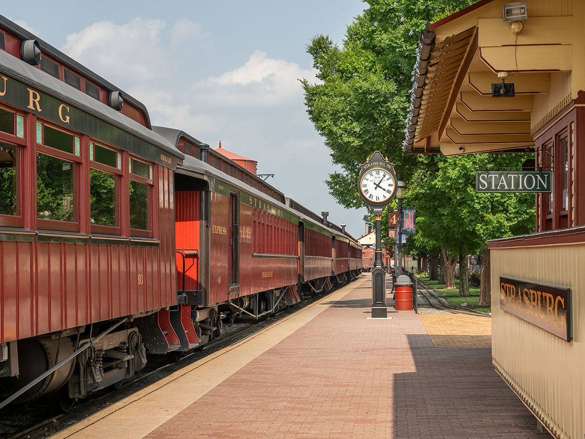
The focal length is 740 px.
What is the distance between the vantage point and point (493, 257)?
8014 mm

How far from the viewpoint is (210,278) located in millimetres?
11486

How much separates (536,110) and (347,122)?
49.4 ft

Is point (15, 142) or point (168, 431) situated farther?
point (168, 431)

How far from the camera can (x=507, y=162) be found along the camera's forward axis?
18.8 metres

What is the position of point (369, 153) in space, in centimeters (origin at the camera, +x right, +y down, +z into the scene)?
(240, -206, 2330)

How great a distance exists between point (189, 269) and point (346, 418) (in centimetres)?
469

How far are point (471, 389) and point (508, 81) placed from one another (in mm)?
3631

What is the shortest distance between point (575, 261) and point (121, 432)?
4.26m

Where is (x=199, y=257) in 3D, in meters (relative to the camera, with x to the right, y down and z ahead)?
(-1.41, 0.58, 11.20)

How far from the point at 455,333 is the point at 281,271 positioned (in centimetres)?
574

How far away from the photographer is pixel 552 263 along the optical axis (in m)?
4.97

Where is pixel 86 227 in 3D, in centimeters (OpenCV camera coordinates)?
(-191, 8, 684)

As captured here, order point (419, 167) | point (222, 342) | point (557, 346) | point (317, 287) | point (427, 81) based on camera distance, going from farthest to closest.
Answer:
1. point (317, 287)
2. point (419, 167)
3. point (222, 342)
4. point (427, 81)
5. point (557, 346)

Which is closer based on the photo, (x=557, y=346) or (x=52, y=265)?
(x=557, y=346)

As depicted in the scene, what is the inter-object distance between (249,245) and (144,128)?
6232 mm

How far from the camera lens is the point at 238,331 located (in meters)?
17.4

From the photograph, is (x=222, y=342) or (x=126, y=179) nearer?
(x=126, y=179)

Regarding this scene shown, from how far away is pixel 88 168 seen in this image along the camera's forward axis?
6.94 m

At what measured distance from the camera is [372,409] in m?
7.69

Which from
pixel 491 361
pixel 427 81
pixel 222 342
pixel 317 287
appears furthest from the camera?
pixel 317 287

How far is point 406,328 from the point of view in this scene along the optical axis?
17051mm

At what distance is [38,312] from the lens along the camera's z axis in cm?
579
